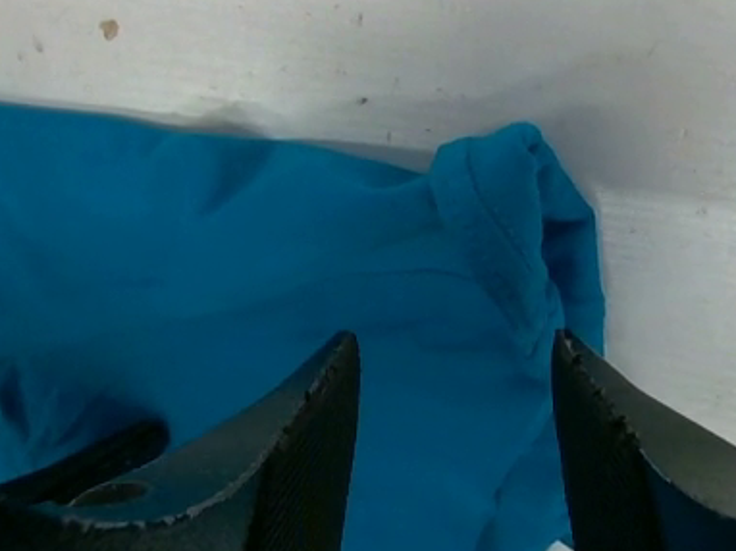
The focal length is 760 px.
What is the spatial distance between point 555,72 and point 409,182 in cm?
4.4

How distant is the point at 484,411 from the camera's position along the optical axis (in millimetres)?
213

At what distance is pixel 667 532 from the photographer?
65 millimetres

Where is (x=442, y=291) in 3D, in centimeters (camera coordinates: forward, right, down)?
(20.1, 2.0, 0.4)

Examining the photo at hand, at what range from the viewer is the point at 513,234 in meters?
0.16

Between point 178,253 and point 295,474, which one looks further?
point 178,253

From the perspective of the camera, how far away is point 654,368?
19.7 centimetres

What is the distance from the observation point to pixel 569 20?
0.16m

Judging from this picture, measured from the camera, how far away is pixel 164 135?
0.21 meters

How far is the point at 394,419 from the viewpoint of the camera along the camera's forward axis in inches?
8.96

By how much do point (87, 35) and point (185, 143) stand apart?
0.124ft

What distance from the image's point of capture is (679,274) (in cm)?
18.1

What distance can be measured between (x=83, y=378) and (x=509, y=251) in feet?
0.52

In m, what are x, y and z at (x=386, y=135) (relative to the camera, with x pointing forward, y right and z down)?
(0.191, 0.005, -0.035)

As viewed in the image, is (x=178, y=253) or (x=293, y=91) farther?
(x=178, y=253)

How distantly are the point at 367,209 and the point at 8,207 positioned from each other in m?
0.12

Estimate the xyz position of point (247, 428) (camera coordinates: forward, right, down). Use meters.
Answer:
(0.099, -0.015, 0.019)

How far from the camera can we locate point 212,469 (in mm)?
84

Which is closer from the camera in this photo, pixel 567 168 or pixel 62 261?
pixel 567 168

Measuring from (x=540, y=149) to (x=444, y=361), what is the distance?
7.1cm

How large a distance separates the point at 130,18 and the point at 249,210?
0.06 m

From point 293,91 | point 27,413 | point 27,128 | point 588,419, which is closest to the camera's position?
point 588,419

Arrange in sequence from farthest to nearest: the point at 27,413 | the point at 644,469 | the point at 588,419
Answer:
the point at 27,413 → the point at 588,419 → the point at 644,469
